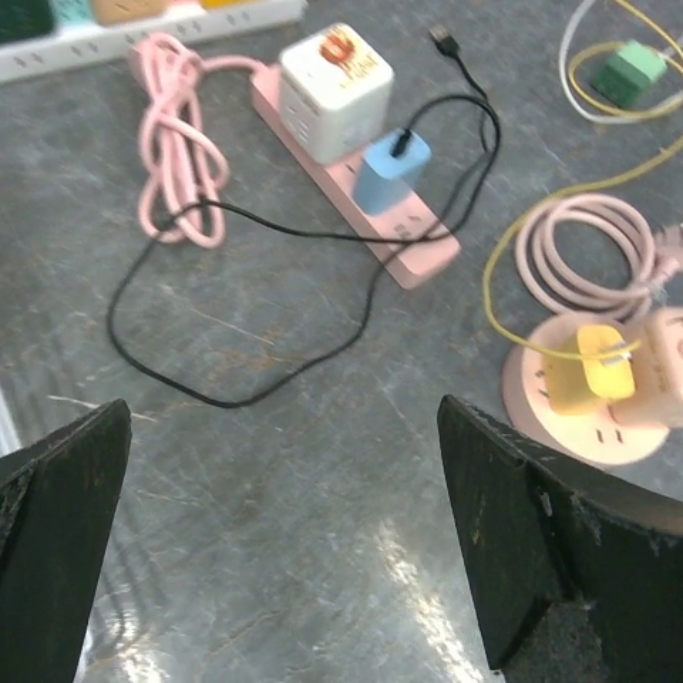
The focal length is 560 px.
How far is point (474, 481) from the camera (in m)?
0.120
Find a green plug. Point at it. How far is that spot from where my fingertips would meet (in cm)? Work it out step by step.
Where the fingertips would meet: pixel (283, 413), depth ≈ 14.9 cm
Green plug: pixel (633, 67), depth ≈ 46.3 cm
Forward = object depth − fingertip depth = 46.3 − 14.9 = 31.4 cm
Right of the fingertips ≈ 29.0 cm
Down from the fingertips ≈ -25.0 cm
Straight-line distance = √(forward² + right² + down²) = √(31.4² + 29.0² + (-25.0)²) = 49.5 cm
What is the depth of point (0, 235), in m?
0.379
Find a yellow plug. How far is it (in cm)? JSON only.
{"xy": [584, 387], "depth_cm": 30.6}
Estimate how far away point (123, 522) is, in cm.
31.9
